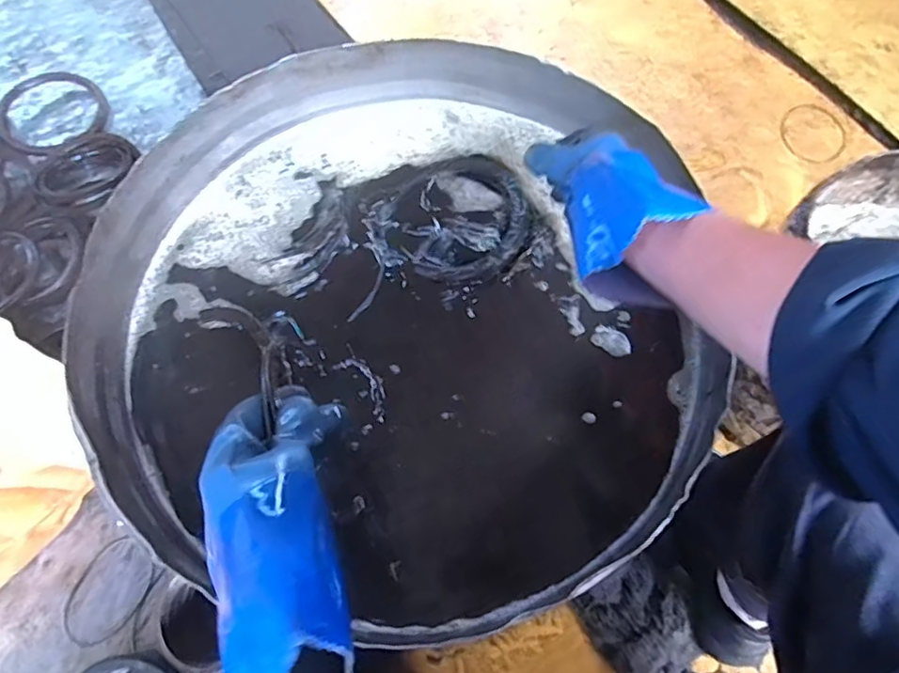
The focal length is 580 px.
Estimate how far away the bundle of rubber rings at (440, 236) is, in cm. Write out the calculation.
Opposite edges: (380, 224), (534, 224)
Real size ~ 16.6 cm
Size in the image = 534 - 380 = 154 px
Distance = focal length * real size / size in the image = 580 * 16.6 / 154 = 62.5 cm
